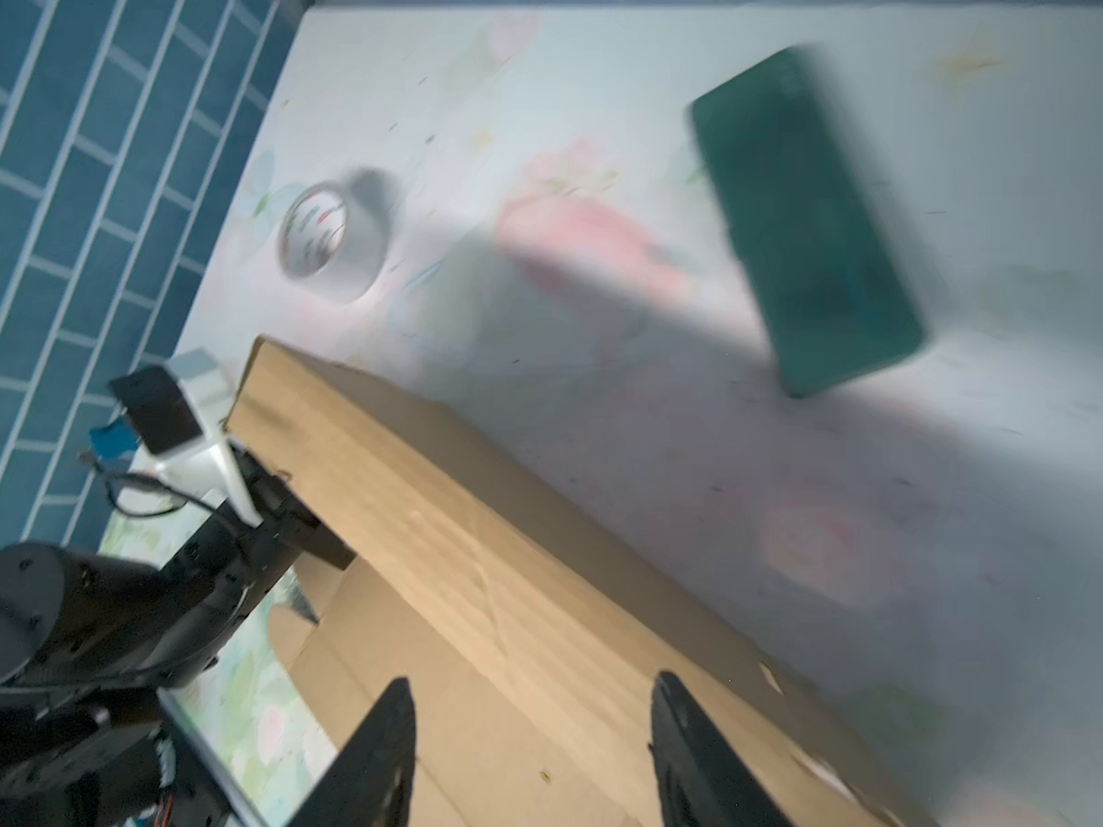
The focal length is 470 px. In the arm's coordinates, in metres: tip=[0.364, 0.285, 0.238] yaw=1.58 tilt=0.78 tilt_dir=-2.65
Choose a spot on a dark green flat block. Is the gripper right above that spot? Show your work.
Dark green flat block: pixel (800, 215)
Going straight down, the gripper lands at: (614, 633)
Offset right in the picture: about 0.091 m
Offset up in the picture: about 0.203 m
Picture right, in the arm's axes = (cos(yaw), sin(yaw)) = (cos(1.58), sin(1.58)) = (-0.009, 1.000)
Picture up, in the arm's axes = (-sin(yaw), cos(yaw)) = (-1.000, -0.009)
Move = offset right * picture right + offset up * picture up = 0.091 * (-0.009, 1.000) + 0.203 * (-1.000, -0.009) = (-0.204, 0.089) m
Target = tip + move = (0.364, 0.285) + (-0.204, 0.089) = (0.160, 0.374) m
Distance to move = sqrt((-0.204)^2 + 0.089^2) = 0.223 m
Lined up (within 0.02 m)? 0.223 >= 0.02, so no
